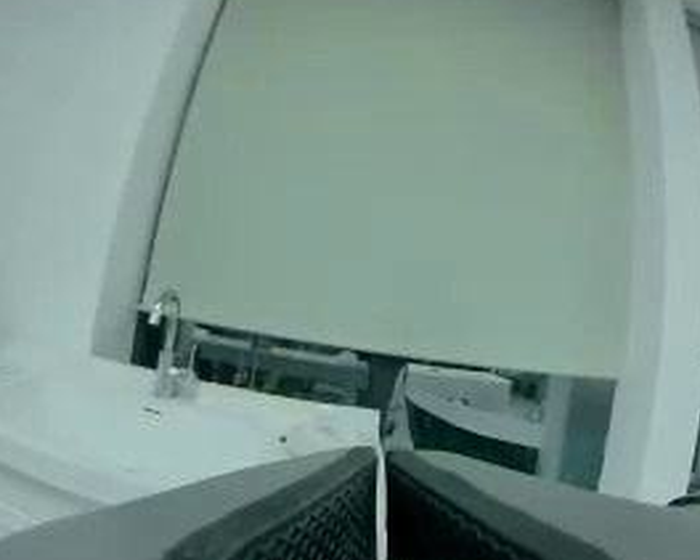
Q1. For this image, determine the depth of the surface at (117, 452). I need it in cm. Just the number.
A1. 80.0

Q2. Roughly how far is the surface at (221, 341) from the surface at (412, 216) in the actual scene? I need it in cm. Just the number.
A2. 105.1

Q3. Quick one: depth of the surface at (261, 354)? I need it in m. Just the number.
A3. 1.731

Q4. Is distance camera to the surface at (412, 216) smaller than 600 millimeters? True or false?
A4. false

